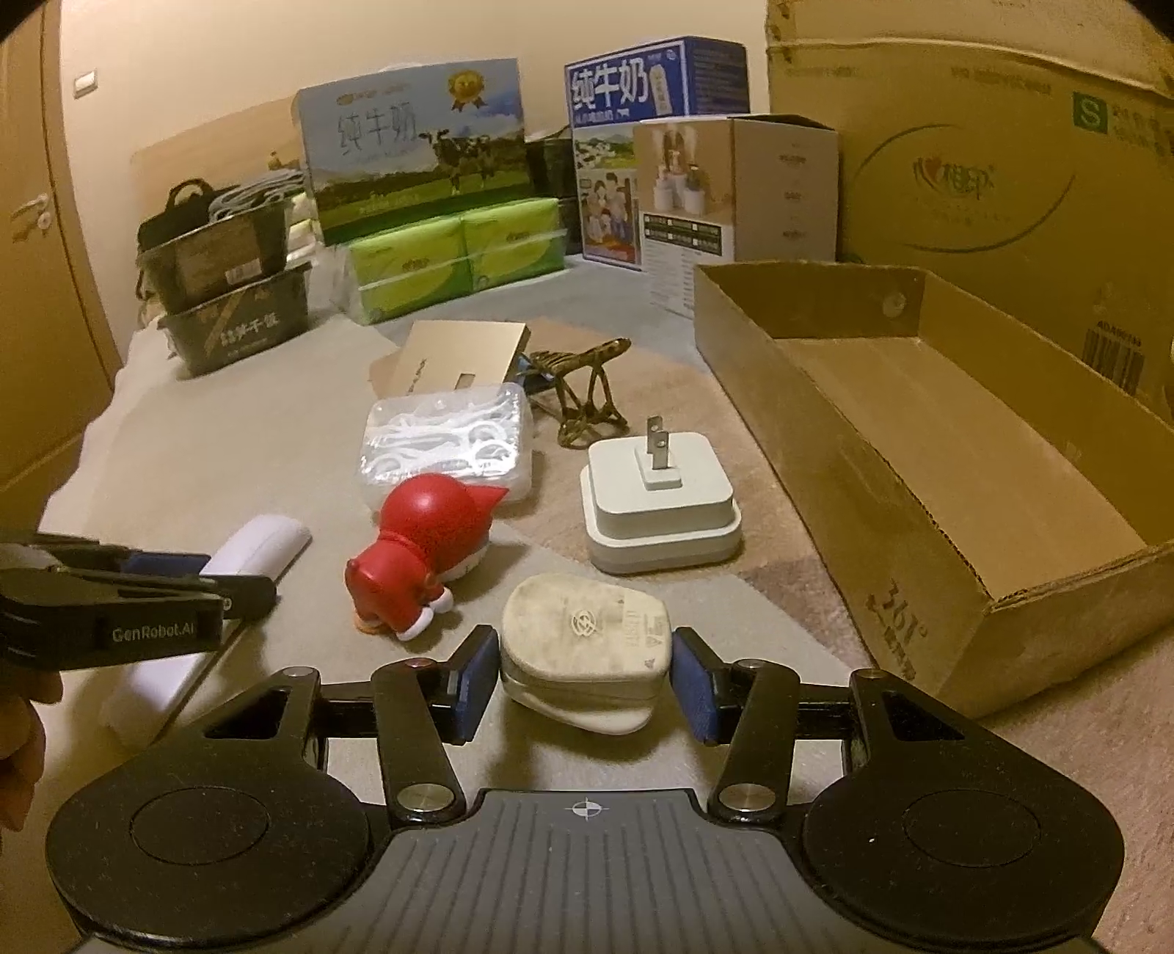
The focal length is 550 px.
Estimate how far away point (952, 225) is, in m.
0.323
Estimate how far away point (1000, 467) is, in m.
0.250
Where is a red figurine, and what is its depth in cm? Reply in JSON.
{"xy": [434, 521], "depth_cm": 20.1}
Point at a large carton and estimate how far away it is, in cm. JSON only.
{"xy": [980, 492], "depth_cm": 23.6}
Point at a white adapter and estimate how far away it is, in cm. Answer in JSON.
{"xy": [658, 494], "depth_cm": 21.3}
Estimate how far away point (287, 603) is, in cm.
22.0
